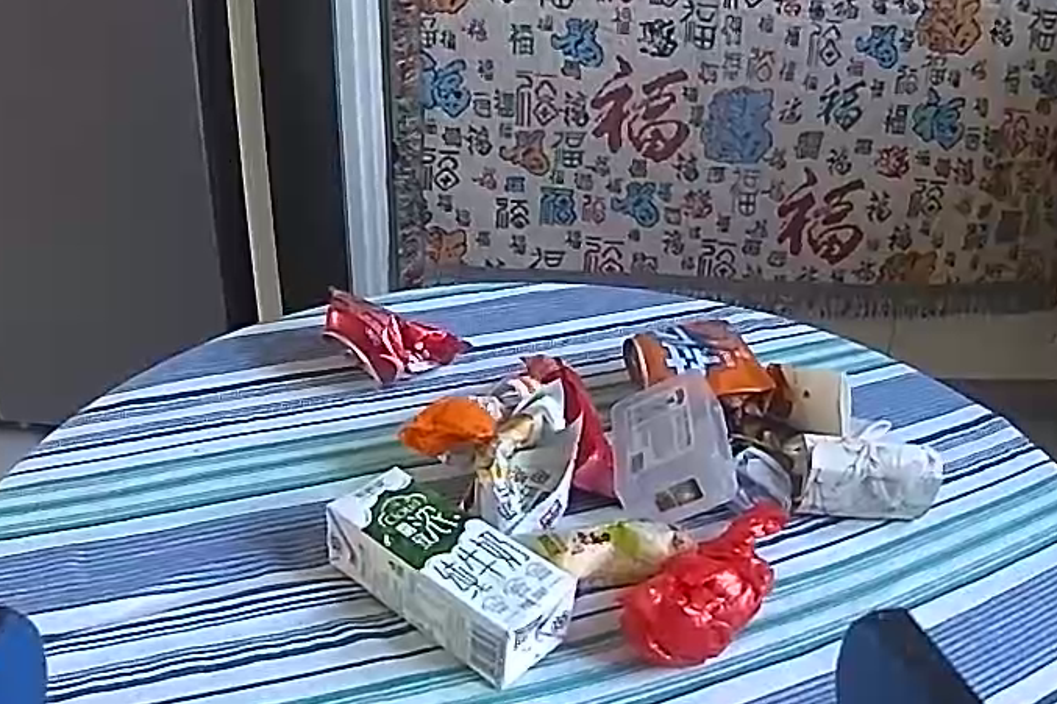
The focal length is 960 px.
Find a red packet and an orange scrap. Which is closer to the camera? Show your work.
Red packet: pixel (386, 337), depth ≈ 61.1 cm
Orange scrap: pixel (451, 423), depth ≈ 51.5 cm
Depths: 51.5 < 61.1
Closer: orange scrap
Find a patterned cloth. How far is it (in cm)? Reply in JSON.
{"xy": [753, 61], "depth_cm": 107.5}
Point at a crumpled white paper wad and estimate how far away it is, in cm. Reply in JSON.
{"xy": [870, 478], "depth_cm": 48.1}
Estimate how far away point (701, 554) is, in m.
0.445
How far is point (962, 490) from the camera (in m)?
0.514
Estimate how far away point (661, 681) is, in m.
0.408
